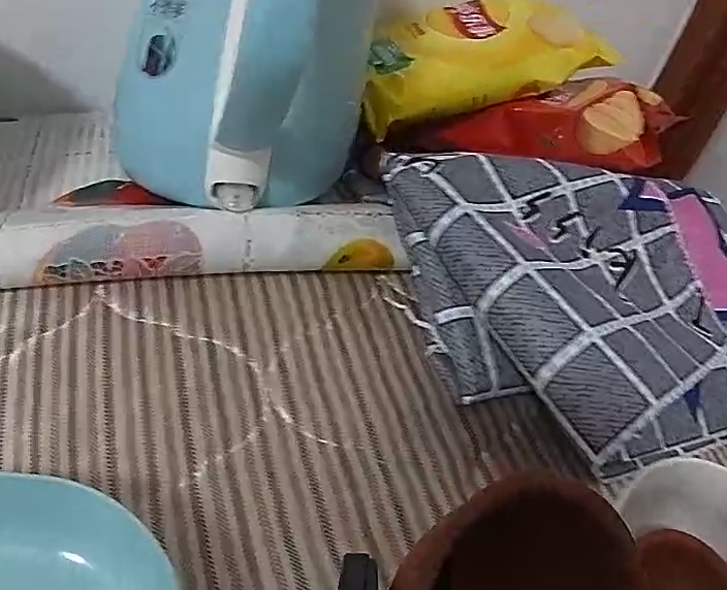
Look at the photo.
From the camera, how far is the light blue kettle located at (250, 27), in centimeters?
Somewhere near 22.8 cm.
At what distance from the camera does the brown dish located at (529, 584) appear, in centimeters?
That's 12.1 cm.
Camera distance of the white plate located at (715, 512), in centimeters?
22.6 cm, roughly.
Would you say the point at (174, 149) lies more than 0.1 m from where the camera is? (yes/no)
Yes.
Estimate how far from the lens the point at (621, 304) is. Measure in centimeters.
Close to 30.9 cm.
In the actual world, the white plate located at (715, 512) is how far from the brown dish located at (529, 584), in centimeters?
I get 15.6 cm.
